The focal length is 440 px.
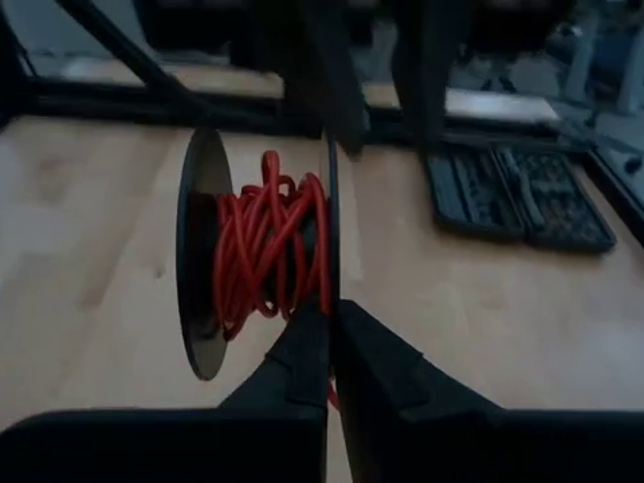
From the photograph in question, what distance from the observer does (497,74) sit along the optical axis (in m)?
2.523

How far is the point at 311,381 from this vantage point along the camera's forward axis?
6.5 centimetres

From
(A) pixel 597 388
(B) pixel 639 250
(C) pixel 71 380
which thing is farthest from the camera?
(B) pixel 639 250

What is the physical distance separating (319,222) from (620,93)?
6.461 feet

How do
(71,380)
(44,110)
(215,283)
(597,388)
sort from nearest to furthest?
(215,283) → (71,380) → (597,388) → (44,110)

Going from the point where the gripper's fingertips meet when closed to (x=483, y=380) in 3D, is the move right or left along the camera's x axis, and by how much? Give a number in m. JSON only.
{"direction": "right", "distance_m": 0.118}

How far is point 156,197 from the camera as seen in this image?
1.427 feet

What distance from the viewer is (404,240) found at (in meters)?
0.435

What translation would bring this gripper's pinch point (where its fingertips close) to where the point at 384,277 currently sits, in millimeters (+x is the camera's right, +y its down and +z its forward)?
(53, 13, 287)

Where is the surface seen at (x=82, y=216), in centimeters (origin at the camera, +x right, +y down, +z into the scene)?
(-23.1, -2.4, 40.2)

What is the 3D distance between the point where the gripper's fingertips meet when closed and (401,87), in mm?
116

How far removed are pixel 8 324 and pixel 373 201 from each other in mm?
350

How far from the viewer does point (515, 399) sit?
12.88 inches

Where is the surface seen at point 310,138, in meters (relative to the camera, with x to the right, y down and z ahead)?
(-0.015, -0.129, 0.549)

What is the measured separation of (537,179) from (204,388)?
0.419 m

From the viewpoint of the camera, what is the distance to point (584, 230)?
1.489 ft

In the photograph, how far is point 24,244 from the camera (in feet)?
1.207

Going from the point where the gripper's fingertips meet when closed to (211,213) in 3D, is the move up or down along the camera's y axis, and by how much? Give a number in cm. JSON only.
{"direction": "up", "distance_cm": 2.7}

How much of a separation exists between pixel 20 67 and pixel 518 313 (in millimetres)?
598

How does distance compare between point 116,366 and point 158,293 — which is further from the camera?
point 158,293

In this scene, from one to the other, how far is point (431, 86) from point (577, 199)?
1.332ft

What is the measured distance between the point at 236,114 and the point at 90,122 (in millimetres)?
182

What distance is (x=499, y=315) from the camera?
38.2 cm

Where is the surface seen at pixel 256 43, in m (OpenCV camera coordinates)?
(-0.027, -0.081, 0.177)

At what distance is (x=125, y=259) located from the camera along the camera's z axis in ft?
1.217

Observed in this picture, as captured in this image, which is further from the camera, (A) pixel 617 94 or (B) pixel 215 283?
(A) pixel 617 94

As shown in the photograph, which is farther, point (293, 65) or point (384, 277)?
point (384, 277)
